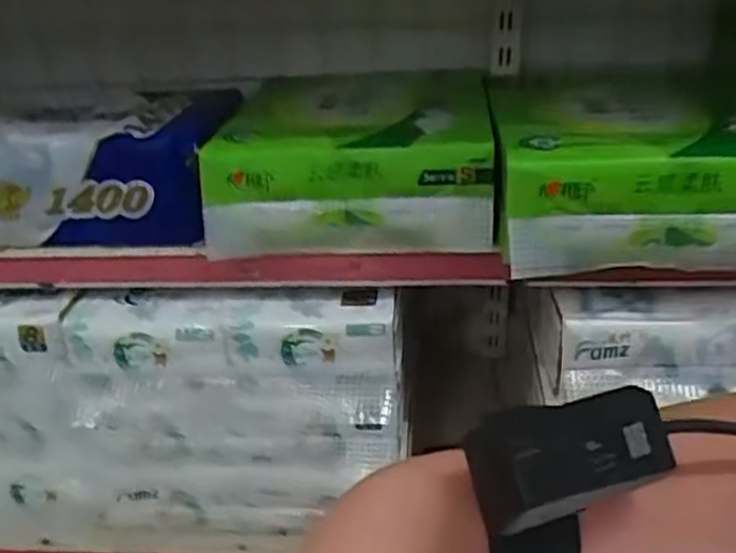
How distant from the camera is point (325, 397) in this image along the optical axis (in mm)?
700

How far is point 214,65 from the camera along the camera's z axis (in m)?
1.228

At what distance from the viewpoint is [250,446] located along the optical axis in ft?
2.456

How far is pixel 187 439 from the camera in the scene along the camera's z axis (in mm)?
744

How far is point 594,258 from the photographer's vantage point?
24.40 inches

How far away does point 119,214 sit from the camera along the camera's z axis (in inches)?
27.82

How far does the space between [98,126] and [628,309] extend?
0.554 m

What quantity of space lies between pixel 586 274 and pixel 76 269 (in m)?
0.493

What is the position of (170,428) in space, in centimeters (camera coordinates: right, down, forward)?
(-20.0, 15.4, 73.9)

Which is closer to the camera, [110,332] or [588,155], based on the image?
[588,155]

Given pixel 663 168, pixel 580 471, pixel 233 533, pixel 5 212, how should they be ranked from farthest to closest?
pixel 233 533 → pixel 5 212 → pixel 663 168 → pixel 580 471

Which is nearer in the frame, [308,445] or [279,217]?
[279,217]

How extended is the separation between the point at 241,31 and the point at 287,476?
2.256 ft

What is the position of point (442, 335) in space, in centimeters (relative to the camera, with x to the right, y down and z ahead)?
(10.7, 8.4, 105.7)

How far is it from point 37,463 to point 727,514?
73.0cm

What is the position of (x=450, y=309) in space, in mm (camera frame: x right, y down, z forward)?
(118, 47, 1040)

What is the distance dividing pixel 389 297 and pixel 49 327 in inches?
13.11

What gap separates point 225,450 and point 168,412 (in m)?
0.071

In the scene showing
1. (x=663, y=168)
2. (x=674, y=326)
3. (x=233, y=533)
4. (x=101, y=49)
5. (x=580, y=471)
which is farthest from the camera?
(x=101, y=49)

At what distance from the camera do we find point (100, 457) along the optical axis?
0.775 meters

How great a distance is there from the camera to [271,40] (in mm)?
1091

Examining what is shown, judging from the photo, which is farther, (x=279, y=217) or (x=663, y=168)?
(x=279, y=217)

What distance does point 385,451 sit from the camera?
0.740 m
